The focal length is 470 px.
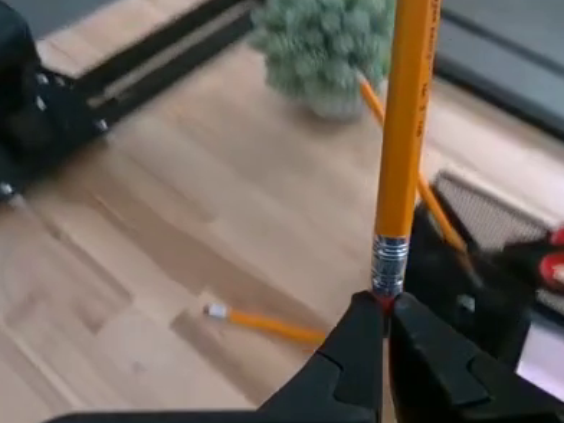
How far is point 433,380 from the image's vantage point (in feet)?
0.21

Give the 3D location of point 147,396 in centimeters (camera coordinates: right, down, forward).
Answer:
(-10.1, 14.1, 36.6)

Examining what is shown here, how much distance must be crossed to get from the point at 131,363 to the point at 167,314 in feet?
0.15

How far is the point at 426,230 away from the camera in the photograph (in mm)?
335

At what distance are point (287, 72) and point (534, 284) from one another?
0.940 ft

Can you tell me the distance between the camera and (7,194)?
0.46 meters

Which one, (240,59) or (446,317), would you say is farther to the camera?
(240,59)

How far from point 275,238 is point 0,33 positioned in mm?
269

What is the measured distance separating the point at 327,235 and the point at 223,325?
0.407ft

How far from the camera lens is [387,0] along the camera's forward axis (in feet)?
1.44

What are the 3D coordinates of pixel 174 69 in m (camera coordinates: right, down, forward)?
(-0.122, -0.164, 0.569)

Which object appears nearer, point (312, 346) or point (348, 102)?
point (312, 346)

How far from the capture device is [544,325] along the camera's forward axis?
0.36 metres

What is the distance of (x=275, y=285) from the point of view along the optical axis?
411 mm

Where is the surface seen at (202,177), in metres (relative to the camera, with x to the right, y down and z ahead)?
(-0.078, -0.034, 0.485)

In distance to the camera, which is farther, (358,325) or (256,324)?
(256,324)

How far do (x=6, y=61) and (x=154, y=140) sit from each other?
5.81 inches

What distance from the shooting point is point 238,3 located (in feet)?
2.10

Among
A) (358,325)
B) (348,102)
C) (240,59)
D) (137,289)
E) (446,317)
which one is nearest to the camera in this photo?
(358,325)

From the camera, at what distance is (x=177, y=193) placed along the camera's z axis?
1.559ft

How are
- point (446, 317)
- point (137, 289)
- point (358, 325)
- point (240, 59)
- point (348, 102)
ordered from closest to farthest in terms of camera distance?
point (358, 325), point (446, 317), point (137, 289), point (348, 102), point (240, 59)

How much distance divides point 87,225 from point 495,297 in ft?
1.20

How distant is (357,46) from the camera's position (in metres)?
0.43
